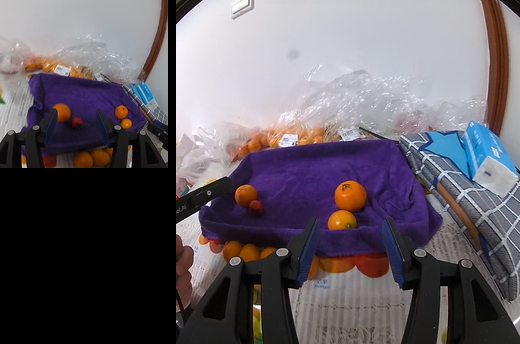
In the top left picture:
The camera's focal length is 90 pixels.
Q: The purple towel near (78,94) is how far from the camera?
a) 27.6 cm
b) 8.7 cm
c) 15.5 cm
d) 49.1 cm
A: a)
Q: Estimate how far from the lens pixel (79,65) is.
a) 10.3 cm
b) 19.7 cm
c) 37.9 cm
d) 72.8 cm
A: c)
Q: What is the direct line distance between pixel (74,116) and the purple towel near (78,94)?
a) 28.5 cm
b) 5.0 cm
c) 15.9 cm
d) 8.9 cm
A: d)
Q: Tell me whether pixel (109,150) is closer to the camera than pixel (74,116).
a) Yes
b) No
A: a)
Q: Distance of pixel (123,53) relative to pixel (126,81)?
a) 5.7 cm
b) 34.5 cm
c) 10.3 cm
d) 18.9 cm
A: d)
Q: Is pixel (152,87) or pixel (126,81) the nearer one?
a) pixel (126,81)
b) pixel (152,87)
A: a)
Q: Depth check: which is nearer the camera, pixel (61,114) or pixel (123,53)?
a) pixel (61,114)
b) pixel (123,53)
A: a)
